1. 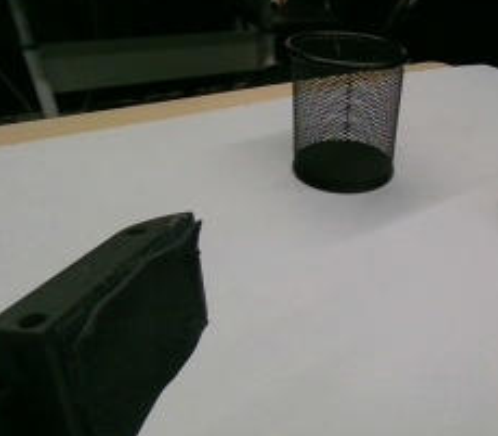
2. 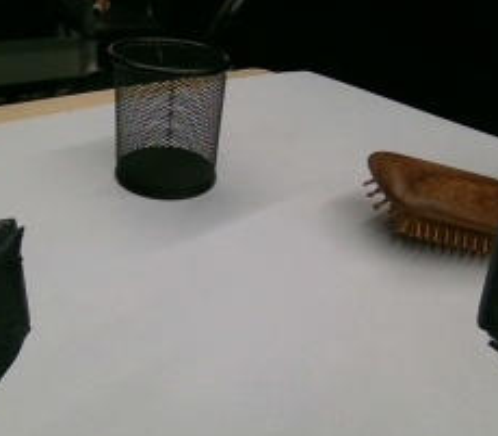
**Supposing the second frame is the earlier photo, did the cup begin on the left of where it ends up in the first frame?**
Yes

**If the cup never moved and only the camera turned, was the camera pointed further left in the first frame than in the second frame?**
Yes

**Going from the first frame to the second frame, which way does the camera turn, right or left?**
Right

